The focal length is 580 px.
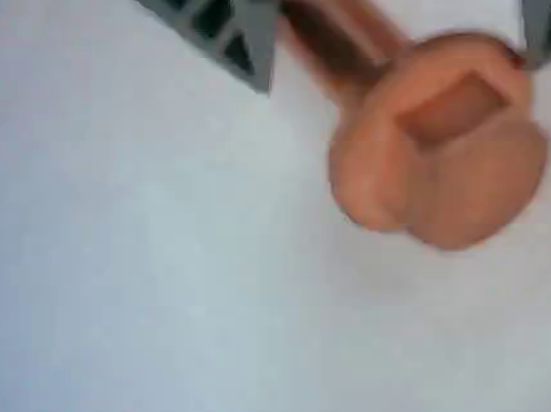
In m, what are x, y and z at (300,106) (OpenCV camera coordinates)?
(0.006, -0.025, 0.143)

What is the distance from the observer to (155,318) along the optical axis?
0.466 ft

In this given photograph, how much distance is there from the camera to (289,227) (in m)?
0.15

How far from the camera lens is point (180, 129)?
134 millimetres

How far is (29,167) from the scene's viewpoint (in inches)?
4.95

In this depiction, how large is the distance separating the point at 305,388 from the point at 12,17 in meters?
0.11

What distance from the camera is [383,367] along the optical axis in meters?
0.17

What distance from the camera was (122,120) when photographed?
0.424 ft

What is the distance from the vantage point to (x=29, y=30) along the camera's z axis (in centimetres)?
12.0

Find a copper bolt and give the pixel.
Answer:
(436, 144)

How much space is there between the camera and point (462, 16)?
6.03 inches

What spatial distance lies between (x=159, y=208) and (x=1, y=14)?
0.165 ft

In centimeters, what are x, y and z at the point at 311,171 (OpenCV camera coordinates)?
(0.9, -0.9, 14.8)

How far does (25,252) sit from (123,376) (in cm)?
3.7

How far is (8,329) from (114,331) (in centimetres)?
2.2
